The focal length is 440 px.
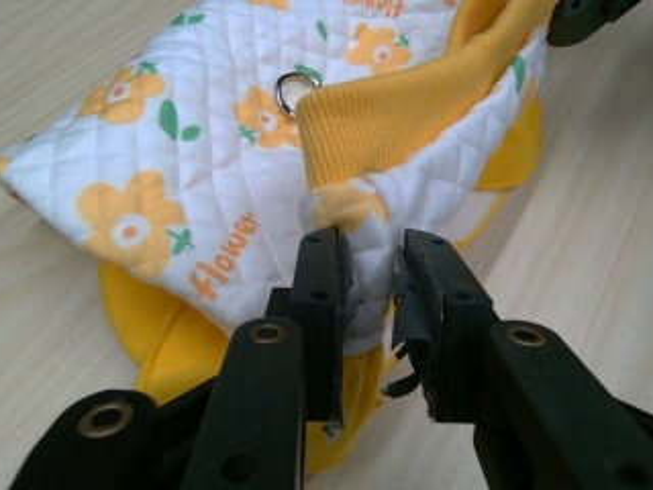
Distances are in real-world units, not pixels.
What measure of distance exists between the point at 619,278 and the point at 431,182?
0.109 m

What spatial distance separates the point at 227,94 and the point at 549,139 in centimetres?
14.6

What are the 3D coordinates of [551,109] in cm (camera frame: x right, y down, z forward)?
(11.1, -6.7, 21.5)

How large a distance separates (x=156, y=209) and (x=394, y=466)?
0.350 ft

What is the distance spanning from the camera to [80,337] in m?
0.144

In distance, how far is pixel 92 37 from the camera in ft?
0.712

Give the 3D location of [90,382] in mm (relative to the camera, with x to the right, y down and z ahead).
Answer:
(-73, 42, 137)

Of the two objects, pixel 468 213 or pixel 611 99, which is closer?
pixel 468 213

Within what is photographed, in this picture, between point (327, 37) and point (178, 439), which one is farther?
point (327, 37)

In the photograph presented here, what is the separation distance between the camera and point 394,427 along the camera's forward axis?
5.34 inches

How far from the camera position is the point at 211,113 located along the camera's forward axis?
0.164 metres

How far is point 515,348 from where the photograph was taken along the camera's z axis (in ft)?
0.214

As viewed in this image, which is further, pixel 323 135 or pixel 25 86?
pixel 25 86

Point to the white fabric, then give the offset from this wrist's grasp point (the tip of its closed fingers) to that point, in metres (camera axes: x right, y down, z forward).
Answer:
[209, 154], offset (-0.053, -0.039, 0.043)

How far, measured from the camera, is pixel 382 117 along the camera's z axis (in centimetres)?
10.3

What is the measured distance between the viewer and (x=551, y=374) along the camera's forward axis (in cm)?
6.0

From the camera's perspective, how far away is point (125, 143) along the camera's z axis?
14.8 cm

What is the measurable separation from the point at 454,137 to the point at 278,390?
0.078 metres
